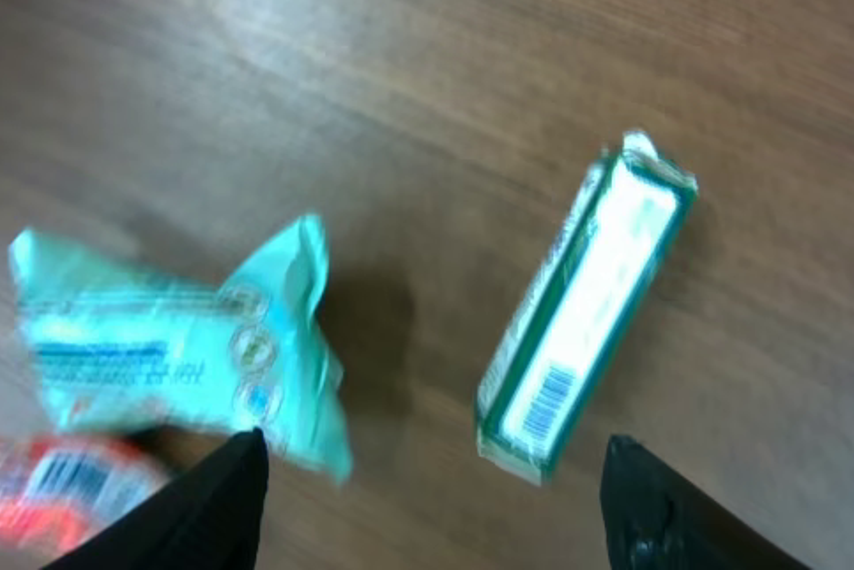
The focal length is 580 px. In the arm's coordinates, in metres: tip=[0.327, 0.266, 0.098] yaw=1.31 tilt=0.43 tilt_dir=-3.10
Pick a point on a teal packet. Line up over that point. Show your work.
Teal packet: pixel (161, 347)
Where the gripper would land: (475, 343)
Offset right in the picture ≈ -0.092 m
Offset up in the picture ≈ 0.003 m
Picture right, in the arm's axes = (cos(yaw), sin(yaw)) = (cos(1.31), sin(1.31)) = (0.258, 0.966)
Picture up, in the arm's axes = (-sin(yaw), cos(yaw)) = (-0.966, 0.258)
Move = offset right * picture right + offset up * picture up = -0.092 * (0.258, 0.966) + 0.003 * (-0.966, 0.258) = (-0.027, -0.088) m
Goal = tip + move = (0.327, 0.266) + (-0.027, -0.088) = (0.300, 0.178) m
Length of the move = sqrt((-0.027)^2 + (-0.088)^2) = 0.092 m
Lined up before the move (within 0.02 m)? 0.092 >= 0.02, so no
